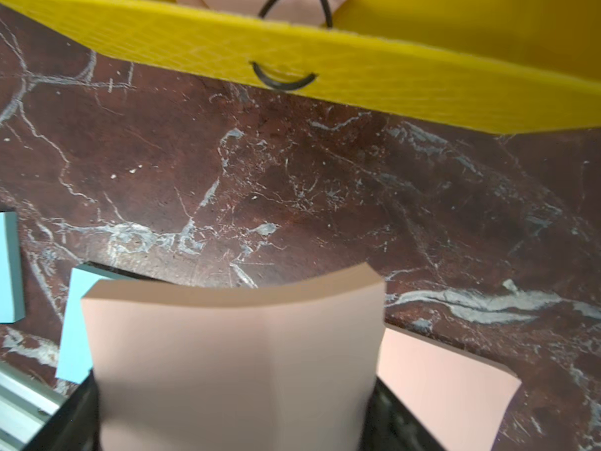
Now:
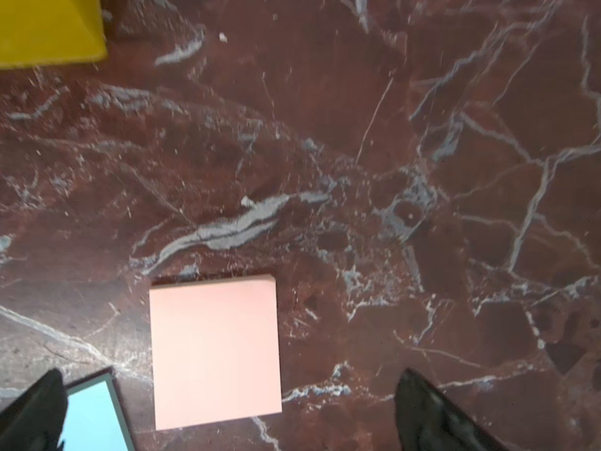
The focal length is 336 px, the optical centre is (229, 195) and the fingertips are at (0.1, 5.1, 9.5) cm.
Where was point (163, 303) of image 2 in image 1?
[394, 345]
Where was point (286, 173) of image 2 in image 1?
[568, 275]
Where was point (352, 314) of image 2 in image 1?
[585, 448]
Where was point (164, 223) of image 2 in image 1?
[415, 270]
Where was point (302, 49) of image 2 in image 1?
out of view
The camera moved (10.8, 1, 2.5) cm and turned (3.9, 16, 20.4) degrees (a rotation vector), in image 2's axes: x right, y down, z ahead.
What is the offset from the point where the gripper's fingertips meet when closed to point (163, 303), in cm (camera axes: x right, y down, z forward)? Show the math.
Same point in image 1: (394, 345)
Lens distortion: small
Corrected for the turn = (394, 345) rotated by (-3.9, -16, -20.4) degrees = (334, 308)
Parallax in x = 334 - 163 = 171 px
Pixels from centre = 334 - 229 = 105 px
Depth = (focal length * move right - pixels from centre * move ahead) / parallax = (336 * 10.8 - 105 * 2.5) / 171 = (3628.8 - 262.5) / 171 = 3366.3 / 171 = 19.7 cm
Right of the camera: about -3.8 cm
Down from the camera: about 5.9 cm
Offset = (right, down, depth) - fingertips = (-3.8, 5.9, 19.7) - (0.1, 5.1, 9.5) = (-3.9, 0.8, 10.2) cm
Would the fingertips close on that exact spot? no
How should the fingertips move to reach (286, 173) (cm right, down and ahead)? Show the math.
Same point in image 1: (568, 275)
Lens distortion: small
Corrected for the turn = (568, 275) rotated by (-3.9, -16, -20.4) degrees = (428, 195)
Parallax in x = 428 - 286 = 142 px
Pixels from centre = 428 - 229 = 199 px
Depth = (focal length * move right - pixels from centre * move ahead) / parallax = (336 * 10.8 - 199 * 2.5) / 142 = (3628.8 - 497.5) / 142 = 3131.3 / 142 = 22.1 cm
Right of the camera = (x - centre x) * depth / focal length = (286 - 229) * 22.1 / 336 = 3.7 cm
Down from the camera = (y - centre y) * depth / focal length = (173 - 195) * 22.1 / 336 = -1.4 cm
Offset = (right, down, depth) - fingertips = (3.7, -1.4, 22.1) - (0.1, 5.1, 9.5) = (3.6, -6.5, 12.6) cm
Would the fingertips close on that exact spot? no
